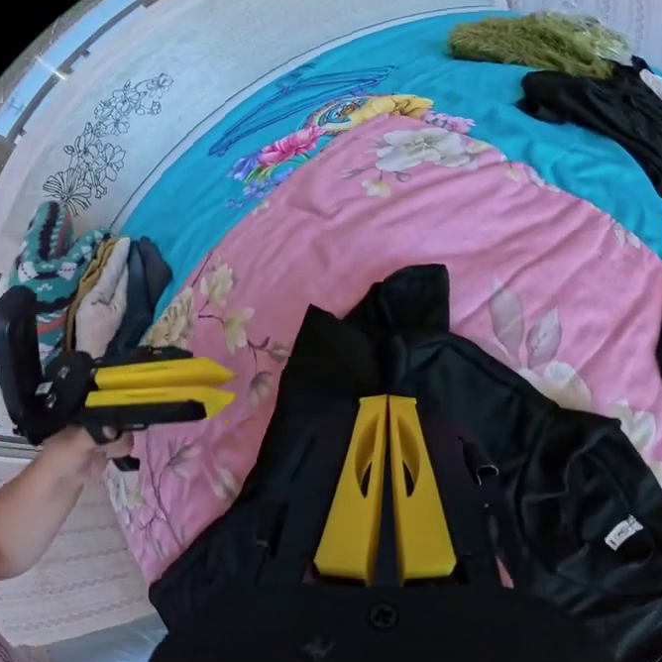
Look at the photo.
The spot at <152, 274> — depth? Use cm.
55

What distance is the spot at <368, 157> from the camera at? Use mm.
373

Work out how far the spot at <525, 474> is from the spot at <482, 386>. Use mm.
80

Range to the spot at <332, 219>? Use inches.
14

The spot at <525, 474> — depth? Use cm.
16

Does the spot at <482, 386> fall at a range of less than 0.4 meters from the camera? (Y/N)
Y.

